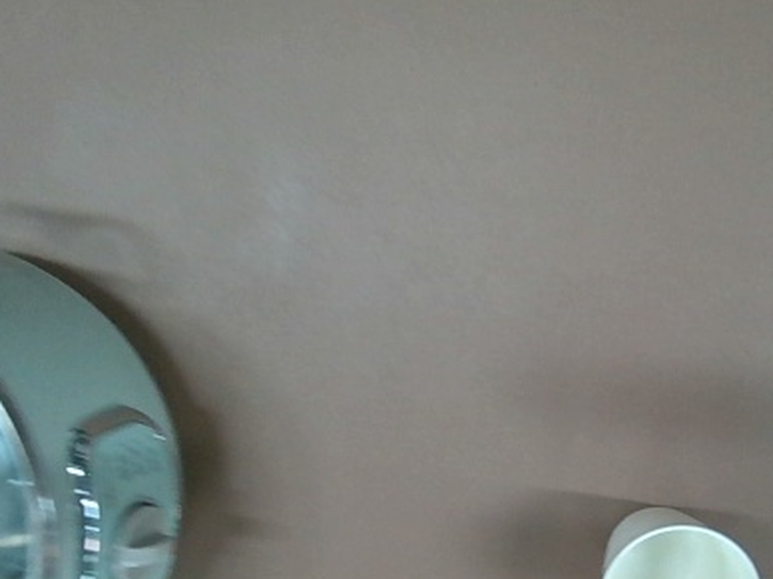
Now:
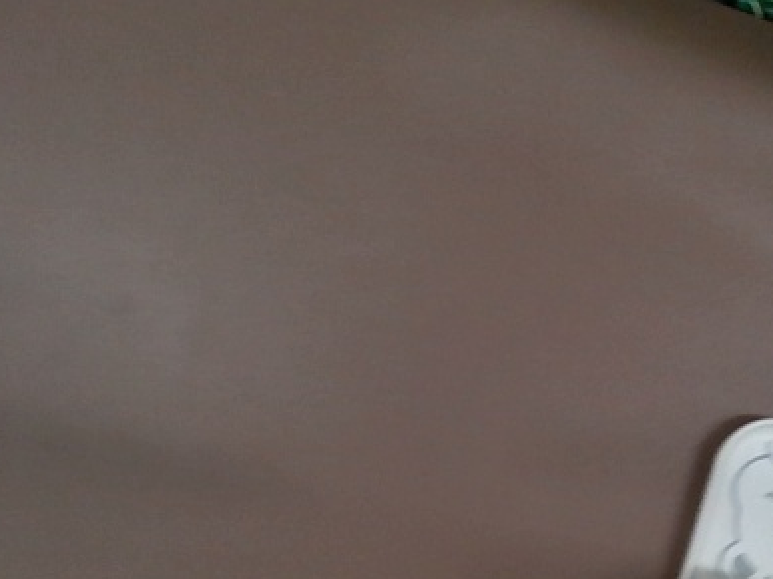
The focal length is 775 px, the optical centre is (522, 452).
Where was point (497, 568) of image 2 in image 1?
out of view
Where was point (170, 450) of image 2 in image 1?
[739, 354]
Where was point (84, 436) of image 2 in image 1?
[659, 347]
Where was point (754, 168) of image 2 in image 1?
out of view
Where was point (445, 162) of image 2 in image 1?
out of view
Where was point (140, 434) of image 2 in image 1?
[711, 341]
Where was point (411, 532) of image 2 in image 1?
out of view
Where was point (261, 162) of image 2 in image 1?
out of view
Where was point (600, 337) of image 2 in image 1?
out of view
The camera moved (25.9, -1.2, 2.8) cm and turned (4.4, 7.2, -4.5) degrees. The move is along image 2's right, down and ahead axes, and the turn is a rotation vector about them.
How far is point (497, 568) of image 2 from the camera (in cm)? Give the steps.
Same point in image 1: out of view, so can't triangulate
Depth by eye: about 44.0 cm
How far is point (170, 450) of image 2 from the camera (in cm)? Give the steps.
Same point in image 1: (739, 354)
Lens distortion: small
Without the rotation = (739, 354) rotated by (-4.4, -7.2, 4.5) degrees = (641, 429)
Disparity in x = 641 - 170 = 471 px
Pixels from centre = 641 - 522 = 119 px
Depth = (focal length * move right - pixels from centre * move ahead) / disparity = (775 * 25.9 - 119 * 2.8) / 471 = (20072.5 - 333.2) / 471 = 19739.3 / 471 = 41.9 cm
